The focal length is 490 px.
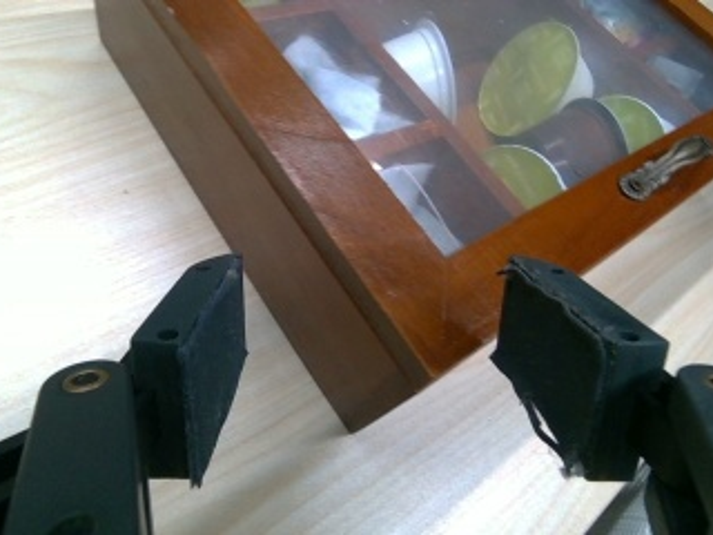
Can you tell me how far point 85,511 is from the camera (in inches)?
1.83

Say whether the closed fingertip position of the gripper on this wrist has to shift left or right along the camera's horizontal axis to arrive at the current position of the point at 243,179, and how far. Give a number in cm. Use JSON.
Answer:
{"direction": "left", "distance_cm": 3.8}

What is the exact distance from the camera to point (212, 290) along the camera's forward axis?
0.276ft

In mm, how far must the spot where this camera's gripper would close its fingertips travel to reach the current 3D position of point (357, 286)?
6

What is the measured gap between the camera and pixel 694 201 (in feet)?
0.915

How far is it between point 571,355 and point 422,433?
95mm

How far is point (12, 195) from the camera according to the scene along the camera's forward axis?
0.515 ft

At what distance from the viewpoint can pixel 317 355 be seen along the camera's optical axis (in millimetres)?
147

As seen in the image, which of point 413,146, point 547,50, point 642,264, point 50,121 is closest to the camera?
point 413,146

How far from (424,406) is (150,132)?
0.482ft

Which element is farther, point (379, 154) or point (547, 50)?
point (547, 50)

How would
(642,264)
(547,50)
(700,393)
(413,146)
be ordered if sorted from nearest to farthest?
1. (700,393)
2. (413,146)
3. (547,50)
4. (642,264)

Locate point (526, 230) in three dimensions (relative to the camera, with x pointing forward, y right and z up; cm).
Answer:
(13.8, 4.8, 1.0)

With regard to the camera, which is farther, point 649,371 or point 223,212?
point 223,212

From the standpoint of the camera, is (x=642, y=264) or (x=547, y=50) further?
(x=642, y=264)

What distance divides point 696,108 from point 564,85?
67mm

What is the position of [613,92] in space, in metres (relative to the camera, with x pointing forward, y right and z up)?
(0.207, 0.108, 0.074)

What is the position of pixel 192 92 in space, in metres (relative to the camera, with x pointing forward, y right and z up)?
(0.147, -0.051, 0.054)

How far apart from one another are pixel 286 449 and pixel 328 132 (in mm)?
94

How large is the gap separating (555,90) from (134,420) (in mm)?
198

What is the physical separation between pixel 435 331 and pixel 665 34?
22.4 centimetres

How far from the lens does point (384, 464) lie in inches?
6.00

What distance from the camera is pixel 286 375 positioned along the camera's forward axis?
0.156m

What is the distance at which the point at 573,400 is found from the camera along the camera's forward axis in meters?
0.076

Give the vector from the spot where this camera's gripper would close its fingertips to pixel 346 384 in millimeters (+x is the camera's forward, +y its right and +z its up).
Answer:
(26, -7, -26)

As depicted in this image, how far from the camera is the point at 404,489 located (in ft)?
0.494

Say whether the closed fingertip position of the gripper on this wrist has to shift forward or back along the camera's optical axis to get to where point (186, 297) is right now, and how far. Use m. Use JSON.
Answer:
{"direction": "back", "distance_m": 0.032}
